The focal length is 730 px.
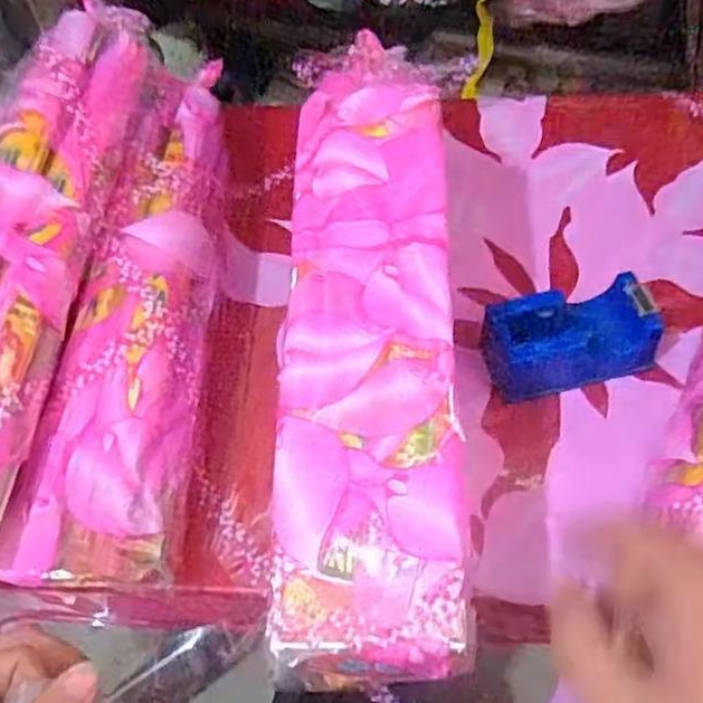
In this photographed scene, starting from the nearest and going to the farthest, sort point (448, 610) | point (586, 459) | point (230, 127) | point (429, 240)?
point (448, 610), point (429, 240), point (586, 459), point (230, 127)

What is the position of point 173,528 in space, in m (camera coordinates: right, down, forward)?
(-0.099, 0.099, 0.408)

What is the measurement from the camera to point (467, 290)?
529mm

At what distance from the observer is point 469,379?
0.484 metres

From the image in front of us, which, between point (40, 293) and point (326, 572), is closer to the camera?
point (326, 572)

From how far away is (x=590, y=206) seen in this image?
1.848ft

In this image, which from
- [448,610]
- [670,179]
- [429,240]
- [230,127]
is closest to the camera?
[448,610]

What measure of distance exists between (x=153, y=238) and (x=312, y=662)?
0.292 m

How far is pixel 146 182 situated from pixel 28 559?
0.263 m

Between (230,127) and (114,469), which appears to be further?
(230,127)

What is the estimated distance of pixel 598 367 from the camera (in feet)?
1.533

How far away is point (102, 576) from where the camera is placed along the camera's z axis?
378 millimetres

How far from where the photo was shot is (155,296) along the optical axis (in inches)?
17.98

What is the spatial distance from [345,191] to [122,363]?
16.4cm

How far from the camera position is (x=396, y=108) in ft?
1.422

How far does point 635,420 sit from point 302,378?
0.220m

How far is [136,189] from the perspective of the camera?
0.505m

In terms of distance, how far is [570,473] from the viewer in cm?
43.8

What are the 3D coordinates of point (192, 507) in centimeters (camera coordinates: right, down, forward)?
(-9.4, 9.3, 43.3)

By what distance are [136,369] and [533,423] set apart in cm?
24.7

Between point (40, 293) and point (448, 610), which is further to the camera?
point (40, 293)

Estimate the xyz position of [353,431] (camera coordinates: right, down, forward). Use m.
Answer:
(0.001, 0.038, 0.346)

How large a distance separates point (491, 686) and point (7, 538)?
11.25 inches
